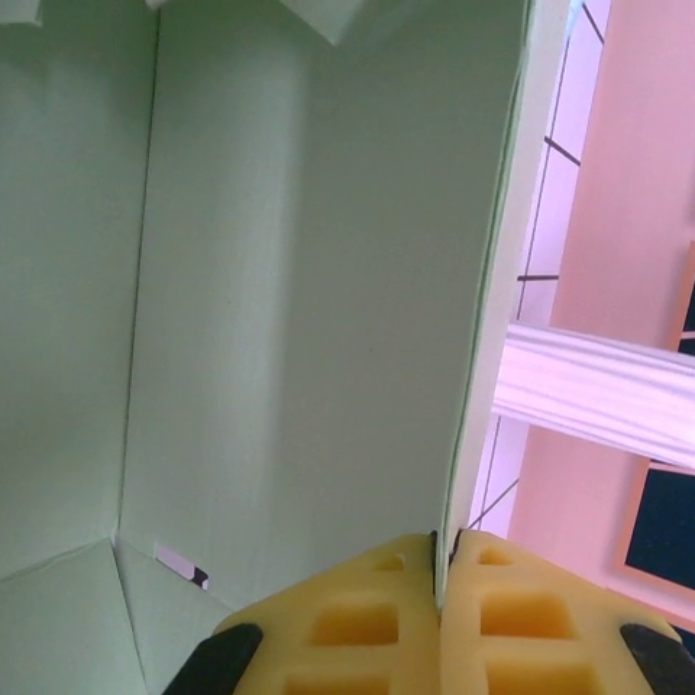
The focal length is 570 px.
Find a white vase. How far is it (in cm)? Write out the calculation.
Location: (666, 406)
Edges: (640, 453), (664, 350)
Size in pixels = sqrt((664 - 640)^2 + (453 - 350)^2) = 106 px
Physical size ≈ 5.6 cm
Distance = focal length * physical size / size in pixels = 570 * 5.6 / 106 = 30.1 cm
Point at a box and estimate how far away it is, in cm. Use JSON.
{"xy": [242, 228], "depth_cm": 12.3}
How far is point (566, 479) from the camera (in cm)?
58.0
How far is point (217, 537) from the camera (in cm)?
13.8
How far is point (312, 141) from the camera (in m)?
0.112
